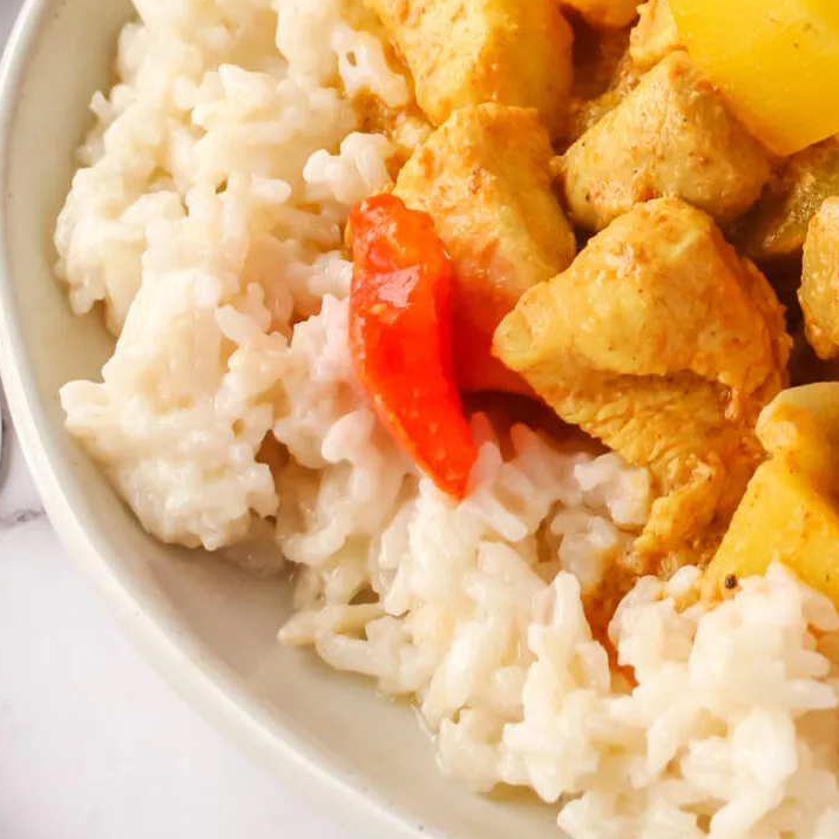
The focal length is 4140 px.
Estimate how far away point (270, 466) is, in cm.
47.6
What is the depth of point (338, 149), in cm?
50.3
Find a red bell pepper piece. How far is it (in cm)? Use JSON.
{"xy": [410, 338], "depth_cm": 47.0}
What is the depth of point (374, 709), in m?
0.458
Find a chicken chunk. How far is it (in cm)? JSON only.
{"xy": [658, 362], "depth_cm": 46.1}
